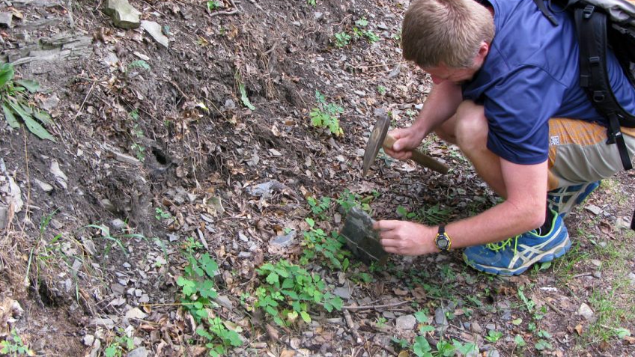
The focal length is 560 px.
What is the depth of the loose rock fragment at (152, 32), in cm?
391.4
